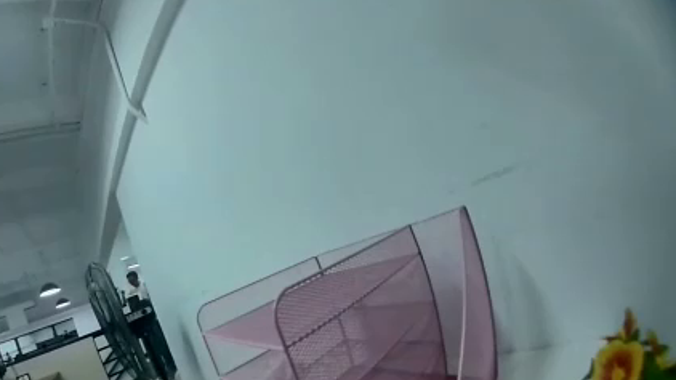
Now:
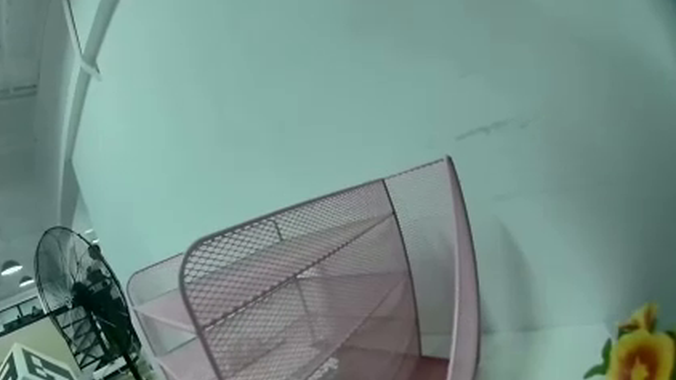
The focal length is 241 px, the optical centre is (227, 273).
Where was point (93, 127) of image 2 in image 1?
[139, 165]
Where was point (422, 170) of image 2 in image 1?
[442, 217]
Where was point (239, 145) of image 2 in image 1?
[282, 190]
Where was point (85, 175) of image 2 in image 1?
[129, 208]
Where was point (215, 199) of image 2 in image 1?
[259, 237]
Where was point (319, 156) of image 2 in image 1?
[354, 202]
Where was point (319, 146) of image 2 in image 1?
[354, 194]
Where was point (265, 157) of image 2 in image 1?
[305, 202]
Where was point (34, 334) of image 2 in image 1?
[69, 354]
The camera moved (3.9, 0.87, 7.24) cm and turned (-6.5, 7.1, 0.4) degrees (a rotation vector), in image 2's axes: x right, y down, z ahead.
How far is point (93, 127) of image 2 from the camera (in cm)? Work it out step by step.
Match in image 1: (139, 165)
Lens distortion: too large to triangulate
Depth by eye ≈ 111.5 cm
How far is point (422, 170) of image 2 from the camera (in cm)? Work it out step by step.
Match in image 1: (442, 217)
Lens distortion: too large to triangulate
Depth by eye ≈ 24.5 cm
